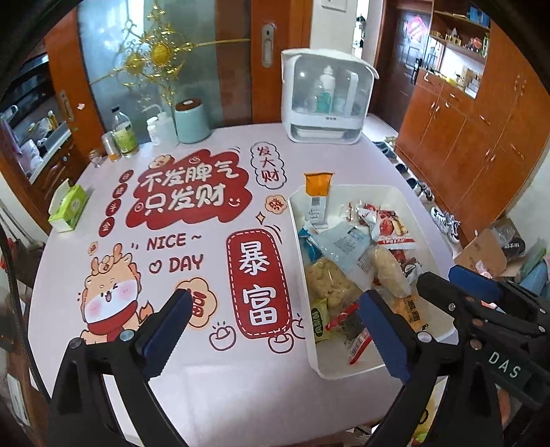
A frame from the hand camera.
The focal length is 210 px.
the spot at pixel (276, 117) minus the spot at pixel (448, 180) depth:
-620mm
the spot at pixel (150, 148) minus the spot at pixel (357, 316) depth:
343mm
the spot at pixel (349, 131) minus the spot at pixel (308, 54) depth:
185mm
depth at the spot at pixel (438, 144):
1326mm
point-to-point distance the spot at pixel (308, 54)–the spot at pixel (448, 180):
1696mm
